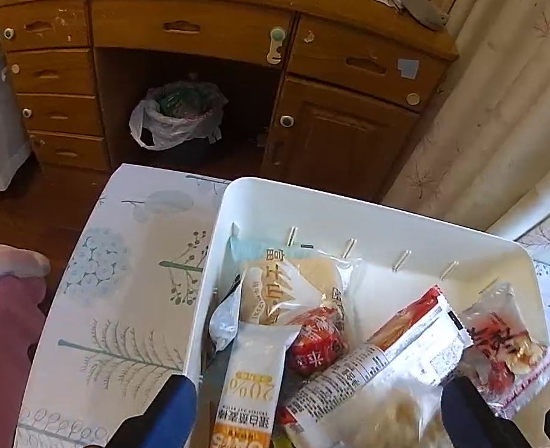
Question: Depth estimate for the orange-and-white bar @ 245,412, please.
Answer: 0.234 m

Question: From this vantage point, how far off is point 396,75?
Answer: 0.744 m

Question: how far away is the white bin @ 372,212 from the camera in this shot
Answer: 0.326 m

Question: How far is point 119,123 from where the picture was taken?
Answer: 1.084 m

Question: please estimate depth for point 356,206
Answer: 0.323 m

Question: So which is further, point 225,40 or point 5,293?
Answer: point 225,40

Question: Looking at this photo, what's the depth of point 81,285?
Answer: 0.328 m

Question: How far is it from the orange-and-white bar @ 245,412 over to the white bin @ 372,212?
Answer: 0.200 m

